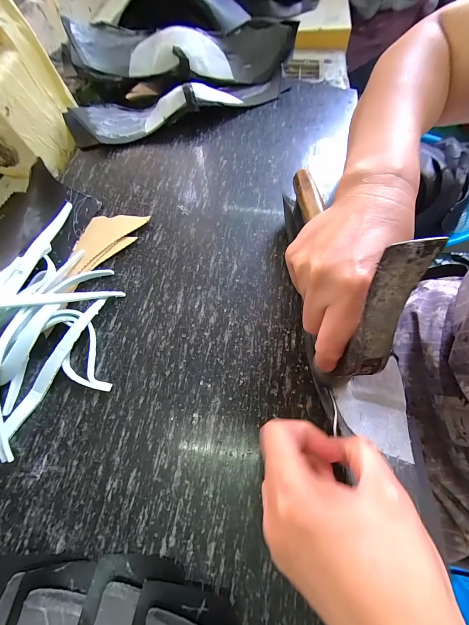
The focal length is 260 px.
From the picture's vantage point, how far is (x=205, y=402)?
225 millimetres

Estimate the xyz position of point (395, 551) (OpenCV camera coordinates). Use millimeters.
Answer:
(68, 101, 109)

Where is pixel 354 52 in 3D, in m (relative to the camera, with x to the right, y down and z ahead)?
(0.392, -0.849, 0.845)

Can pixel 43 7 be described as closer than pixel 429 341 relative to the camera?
No

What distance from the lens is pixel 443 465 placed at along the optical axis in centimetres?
30.8

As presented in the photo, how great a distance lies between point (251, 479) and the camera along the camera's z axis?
0.20 m

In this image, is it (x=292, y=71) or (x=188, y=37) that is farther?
(x=292, y=71)

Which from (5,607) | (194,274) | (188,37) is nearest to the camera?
(5,607)

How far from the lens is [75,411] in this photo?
0.23m

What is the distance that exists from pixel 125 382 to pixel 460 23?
411 mm

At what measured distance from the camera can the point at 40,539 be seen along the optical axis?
0.622 ft

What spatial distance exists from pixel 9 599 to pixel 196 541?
0.12 metres

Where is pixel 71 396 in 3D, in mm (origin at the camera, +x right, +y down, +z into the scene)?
(-145, 75, 231)

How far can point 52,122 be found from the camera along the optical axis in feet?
1.18

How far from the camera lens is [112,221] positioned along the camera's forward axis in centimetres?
31.5

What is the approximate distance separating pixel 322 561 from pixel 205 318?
0.19 m

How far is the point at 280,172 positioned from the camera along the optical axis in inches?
13.57

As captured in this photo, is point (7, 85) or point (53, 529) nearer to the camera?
point (53, 529)

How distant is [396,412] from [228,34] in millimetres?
588

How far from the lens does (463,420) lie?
0.28m

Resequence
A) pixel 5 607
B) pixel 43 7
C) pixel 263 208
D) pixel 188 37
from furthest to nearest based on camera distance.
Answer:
pixel 43 7 > pixel 188 37 > pixel 263 208 > pixel 5 607

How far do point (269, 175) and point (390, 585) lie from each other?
1.232 feet

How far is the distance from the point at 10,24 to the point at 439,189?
986 mm
